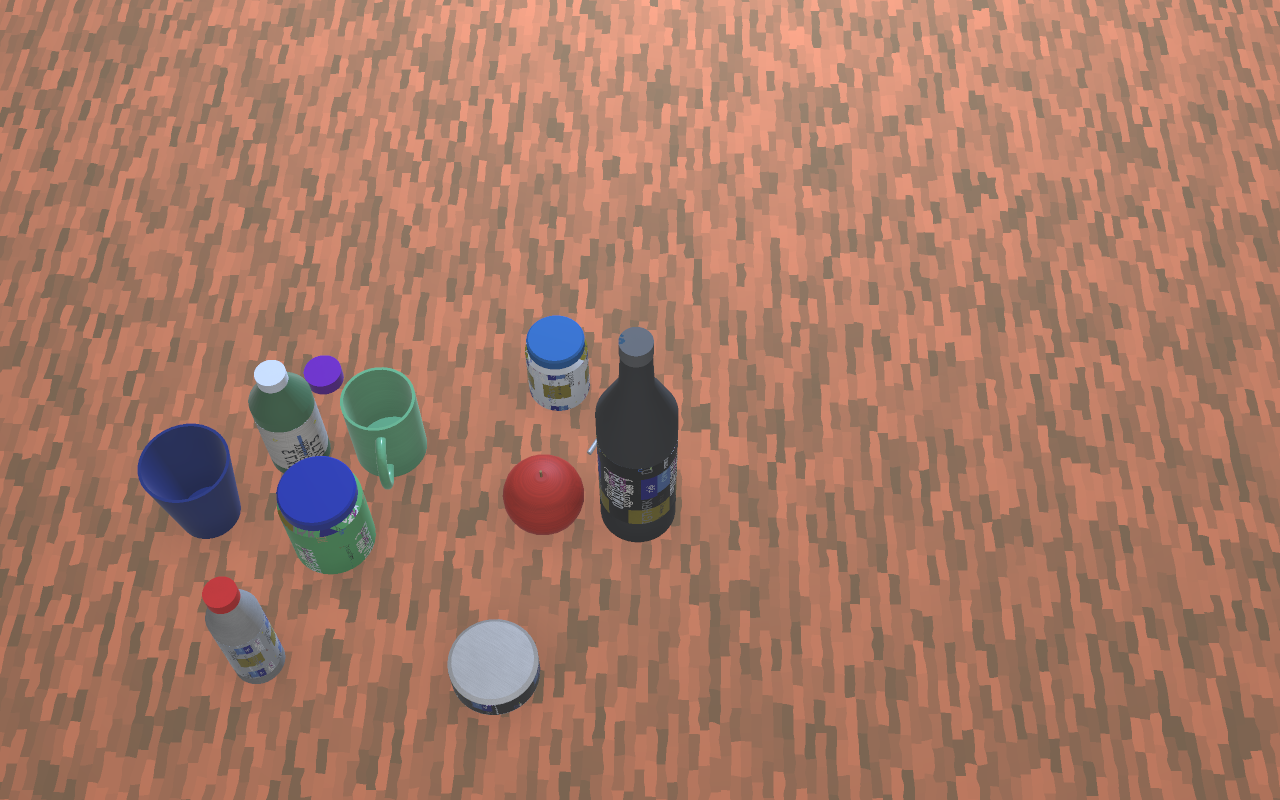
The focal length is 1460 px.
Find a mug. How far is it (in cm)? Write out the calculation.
Position in the image: (382, 408)
Edges: (367, 369), (402, 474)
Size in the image = √((402 - 367)² + (474 - 369)²) = 111 px
True size ≈ 11.4 cm
Distance from the camera = focal length × true size / size in the image = 1460 × 11.4 / 111 = 149.9 cm
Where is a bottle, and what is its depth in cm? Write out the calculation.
Position in the image: (637, 445)
Edges: (596, 434), (677, 434)
Size in the image = 677 - 596 = 81 px
True size ≈ 7.3 cm
Distance from the camera = focal length × true size / size in the image = 1460 × 7.3 / 81 = 131.6 cm
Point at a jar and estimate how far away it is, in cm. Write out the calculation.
Position in the image: (557, 363)
Edges: (554, 316), (560, 410)
Size in the image = √((560 - 554)² + (410 - 316)²) = 94 px
True size ≈ 10.2 cm
Distance from the camera = focal length × true size / size in the image = 1460 × 10.2 / 94 = 158.4 cm
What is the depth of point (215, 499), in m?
1.402
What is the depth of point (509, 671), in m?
1.355
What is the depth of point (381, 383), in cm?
148.4
